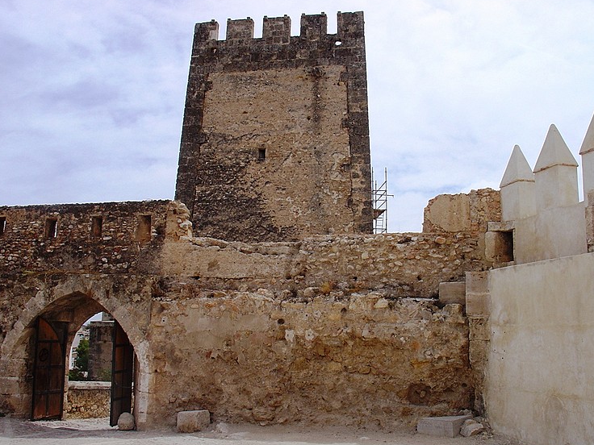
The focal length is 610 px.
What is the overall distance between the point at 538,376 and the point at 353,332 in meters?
2.45

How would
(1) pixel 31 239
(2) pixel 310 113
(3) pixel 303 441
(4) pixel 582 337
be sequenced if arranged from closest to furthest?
1. (4) pixel 582 337
2. (3) pixel 303 441
3. (1) pixel 31 239
4. (2) pixel 310 113

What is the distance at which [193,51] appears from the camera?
16.6 meters

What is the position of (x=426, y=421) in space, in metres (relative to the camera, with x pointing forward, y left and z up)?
(7.34, -1.58, -2.42)

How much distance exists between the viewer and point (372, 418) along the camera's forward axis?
7.77 m

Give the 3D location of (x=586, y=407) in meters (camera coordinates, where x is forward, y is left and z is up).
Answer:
(5.57, -2.68, -1.71)

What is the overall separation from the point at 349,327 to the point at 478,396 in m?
1.81

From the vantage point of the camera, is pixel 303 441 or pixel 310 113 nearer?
pixel 303 441

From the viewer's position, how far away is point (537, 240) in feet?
24.0

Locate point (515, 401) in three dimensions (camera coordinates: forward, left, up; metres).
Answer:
(6.71, -2.43, -2.00)

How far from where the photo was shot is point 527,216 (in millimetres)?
7619

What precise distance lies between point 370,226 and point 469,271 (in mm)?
6133

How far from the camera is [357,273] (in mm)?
8780

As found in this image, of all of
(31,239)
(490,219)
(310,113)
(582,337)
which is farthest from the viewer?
(310,113)

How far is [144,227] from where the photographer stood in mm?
10121

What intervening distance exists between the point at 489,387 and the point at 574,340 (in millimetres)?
1778

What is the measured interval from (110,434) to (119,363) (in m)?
2.19

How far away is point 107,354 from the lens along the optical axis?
19.5m

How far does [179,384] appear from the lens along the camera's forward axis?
8.51m

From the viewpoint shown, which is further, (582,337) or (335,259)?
(335,259)

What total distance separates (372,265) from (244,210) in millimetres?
6619

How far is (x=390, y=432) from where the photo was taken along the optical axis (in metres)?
7.53
